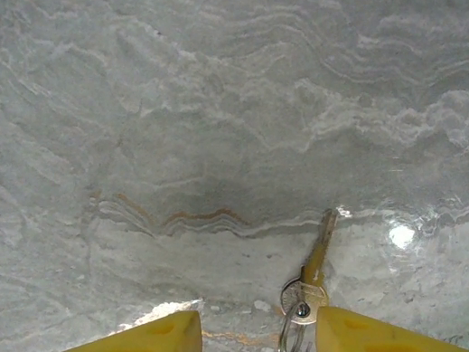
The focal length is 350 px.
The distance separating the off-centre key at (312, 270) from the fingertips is 34 mm.
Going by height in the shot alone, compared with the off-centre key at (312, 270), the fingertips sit lower.
